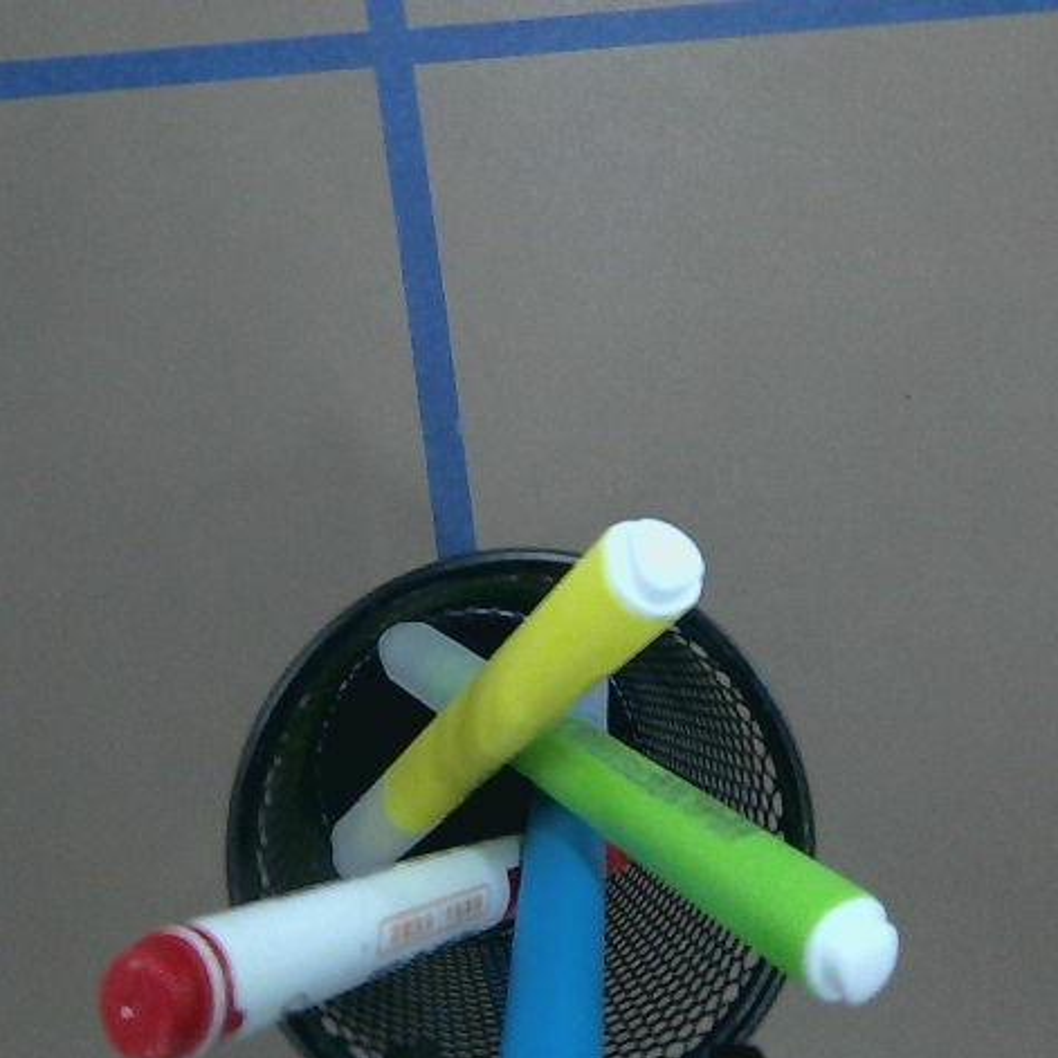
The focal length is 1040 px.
**Question:** i need the depth for the red-ended pen at pixel 216,978
Roughly is fine.
**Answer:** approx. 118 millimeters

**Question:** How wide is the red-ended pen at pixel 216,978, so I know how far to open the claw? Roughly is fine.
**Answer:** approx. 14 millimeters

